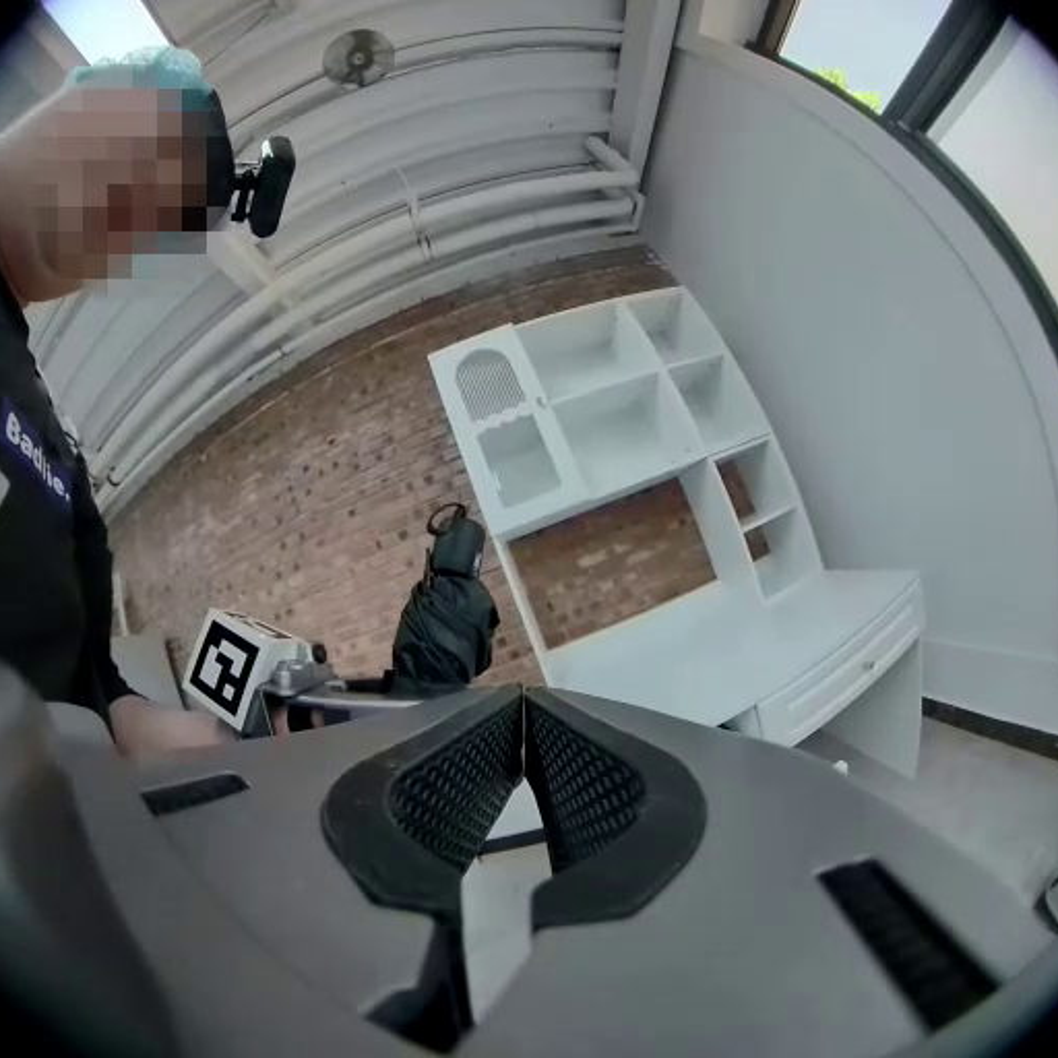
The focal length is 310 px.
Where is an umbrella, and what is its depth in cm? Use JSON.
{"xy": [445, 610], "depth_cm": 22.2}
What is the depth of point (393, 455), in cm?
124.3
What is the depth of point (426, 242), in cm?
108.6
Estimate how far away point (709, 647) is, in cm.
74.3
